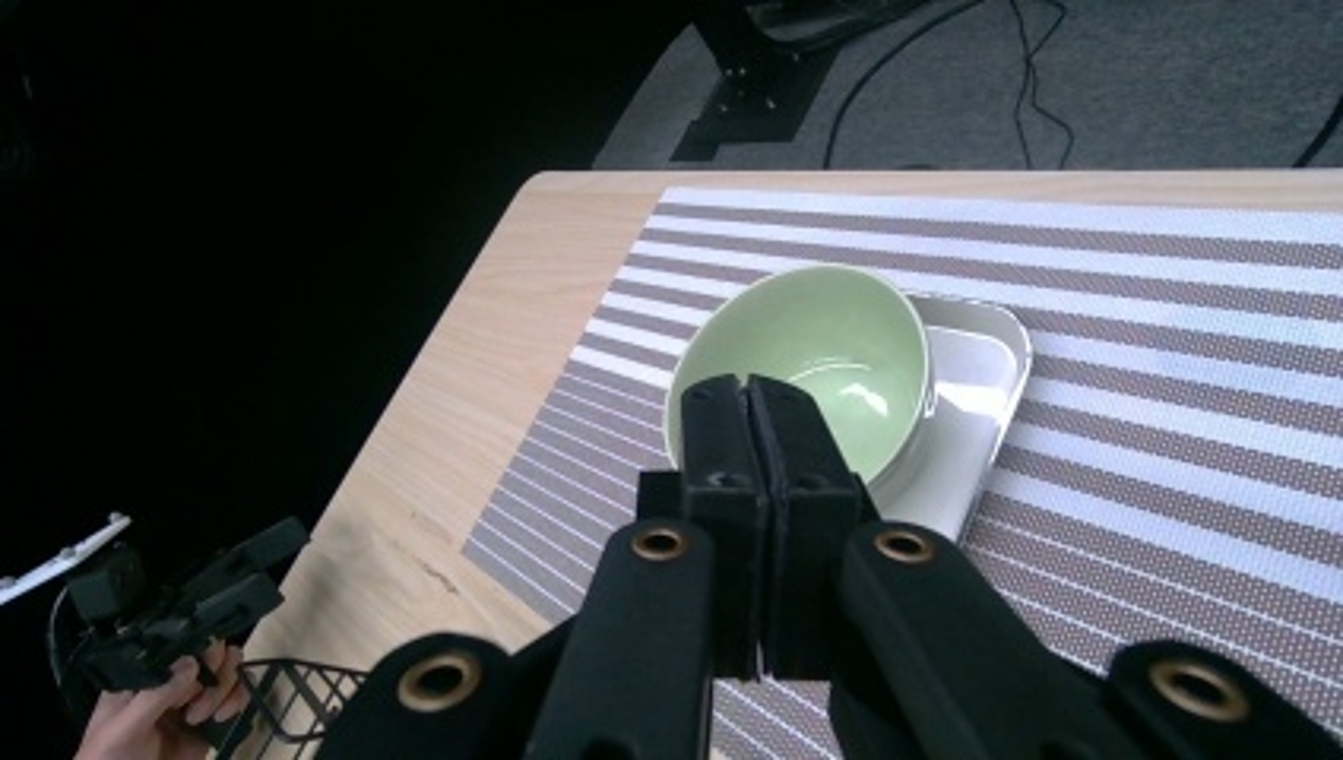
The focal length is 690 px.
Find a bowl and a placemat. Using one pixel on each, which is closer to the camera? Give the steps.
Bowl: pixel (818, 327), depth ≈ 32.9 cm
Placemat: pixel (1154, 530), depth ≈ 25.0 cm
Comparison: 25.0 < 32.9
Closer: placemat
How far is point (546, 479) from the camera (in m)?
0.443
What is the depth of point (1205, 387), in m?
0.261
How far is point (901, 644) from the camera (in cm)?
5.9
